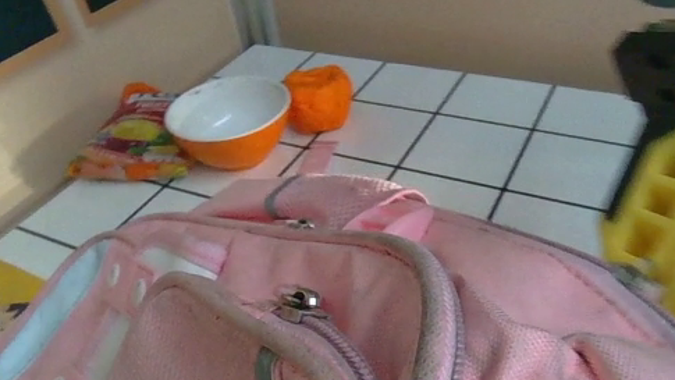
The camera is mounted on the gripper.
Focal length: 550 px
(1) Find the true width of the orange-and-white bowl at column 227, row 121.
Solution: 11.4 centimetres, roughly.
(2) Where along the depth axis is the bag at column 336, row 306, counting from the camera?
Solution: About 12.7 centimetres from the camera.
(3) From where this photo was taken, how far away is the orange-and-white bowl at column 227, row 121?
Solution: I'd say 55.1 centimetres.
